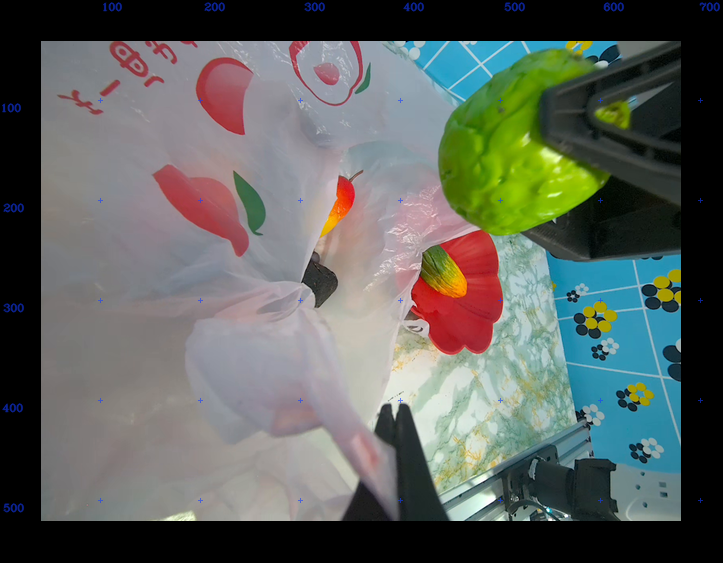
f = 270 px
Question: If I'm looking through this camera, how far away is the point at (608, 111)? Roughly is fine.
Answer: 8 centimetres.

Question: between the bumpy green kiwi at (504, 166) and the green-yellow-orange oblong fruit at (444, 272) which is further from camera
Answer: The green-yellow-orange oblong fruit.

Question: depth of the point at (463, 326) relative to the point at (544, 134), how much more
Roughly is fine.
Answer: 34 centimetres.

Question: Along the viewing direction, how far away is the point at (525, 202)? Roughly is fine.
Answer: 9 centimetres.

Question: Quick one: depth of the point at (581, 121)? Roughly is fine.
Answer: 7 centimetres.

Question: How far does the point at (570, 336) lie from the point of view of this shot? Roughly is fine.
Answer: 70 centimetres.

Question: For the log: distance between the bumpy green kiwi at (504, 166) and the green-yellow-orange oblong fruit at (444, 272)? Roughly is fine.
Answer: 31 centimetres.

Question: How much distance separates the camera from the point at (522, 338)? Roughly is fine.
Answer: 55 centimetres.

